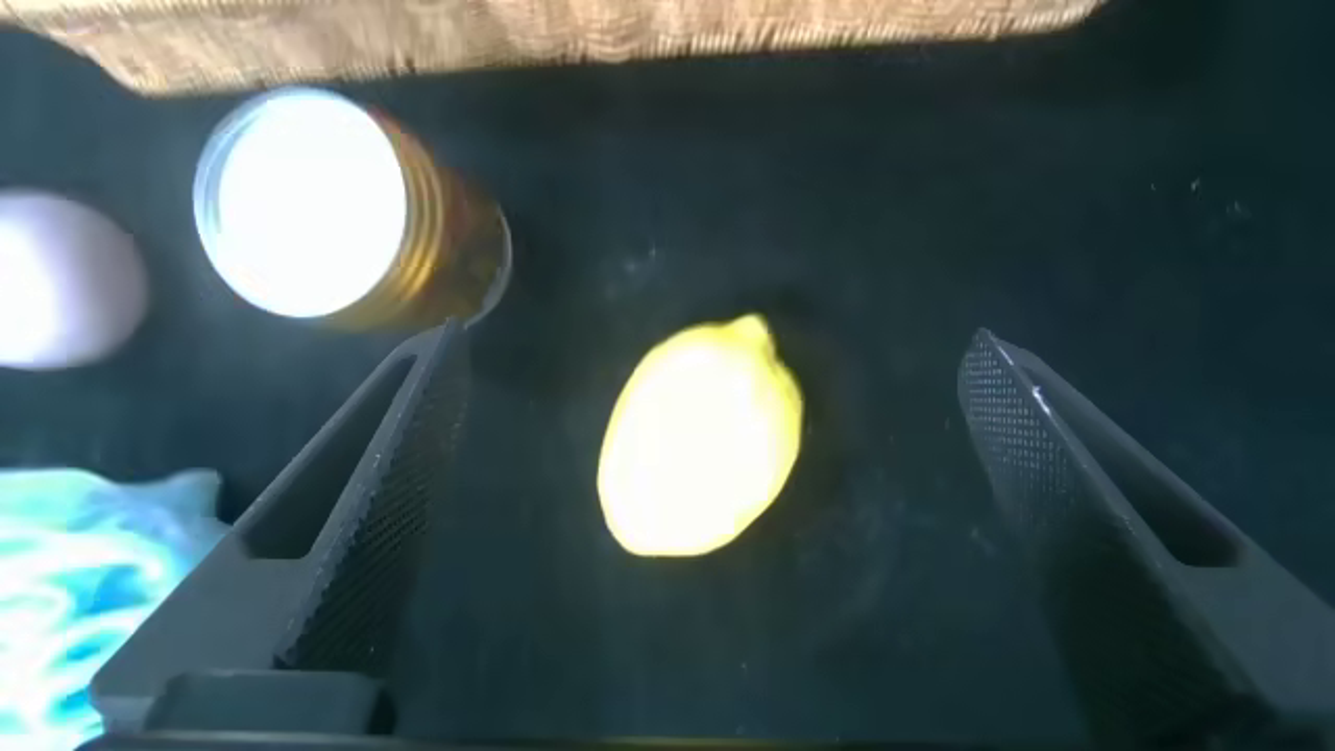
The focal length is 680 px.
### Tell me if the lemon would slide into a 2in opening without touching the sides.
No.

### Give me the range from the camera to the gold can. Use a full sentence.
Relative to the camera, the gold can sits at a depth of 7.2in.

